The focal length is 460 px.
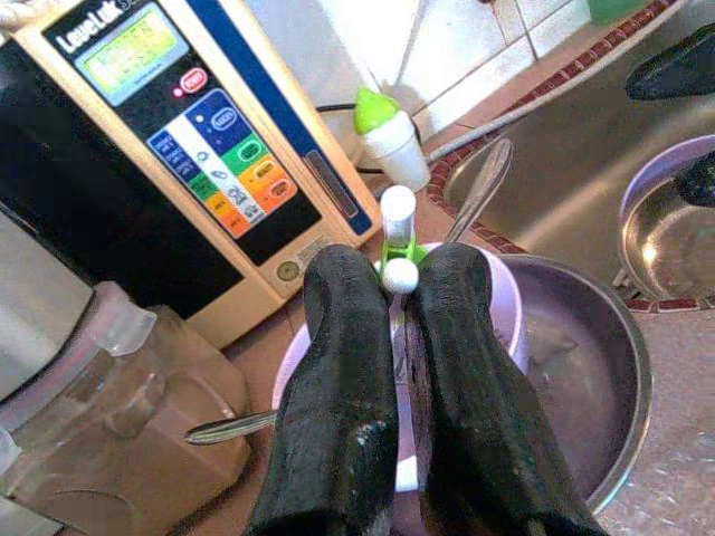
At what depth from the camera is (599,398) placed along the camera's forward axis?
0.211 meters

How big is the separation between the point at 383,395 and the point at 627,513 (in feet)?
0.592

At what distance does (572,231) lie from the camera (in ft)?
1.654

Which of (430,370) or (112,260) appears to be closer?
(430,370)

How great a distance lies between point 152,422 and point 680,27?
63.0 cm

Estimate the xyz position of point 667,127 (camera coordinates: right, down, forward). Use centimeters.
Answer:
(36.5, -16.7, 52.7)

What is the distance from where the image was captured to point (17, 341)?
226mm

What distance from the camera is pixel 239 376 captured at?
358 millimetres

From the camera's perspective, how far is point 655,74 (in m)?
0.205

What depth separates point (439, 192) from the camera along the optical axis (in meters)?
0.455

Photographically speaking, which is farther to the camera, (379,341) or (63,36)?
(63,36)

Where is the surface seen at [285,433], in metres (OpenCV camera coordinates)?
(-0.010, 0.022, 0.061)

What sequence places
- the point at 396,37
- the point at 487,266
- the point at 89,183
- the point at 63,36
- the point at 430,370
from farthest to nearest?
the point at 396,37, the point at 89,183, the point at 63,36, the point at 487,266, the point at 430,370

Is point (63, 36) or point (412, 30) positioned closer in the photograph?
point (63, 36)

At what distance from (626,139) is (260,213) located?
436 millimetres

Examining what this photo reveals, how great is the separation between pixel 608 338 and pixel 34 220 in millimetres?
383

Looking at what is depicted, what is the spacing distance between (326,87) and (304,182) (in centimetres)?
18.7

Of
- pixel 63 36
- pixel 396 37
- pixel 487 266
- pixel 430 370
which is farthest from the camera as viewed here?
pixel 396 37

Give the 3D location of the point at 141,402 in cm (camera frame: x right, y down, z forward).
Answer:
(-12.6, 7.8, 25.9)

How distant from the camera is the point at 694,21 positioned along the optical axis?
484 mm

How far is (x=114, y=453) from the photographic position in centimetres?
26.2

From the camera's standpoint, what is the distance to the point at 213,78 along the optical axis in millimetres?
324

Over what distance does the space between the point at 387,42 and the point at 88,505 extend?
0.501 metres
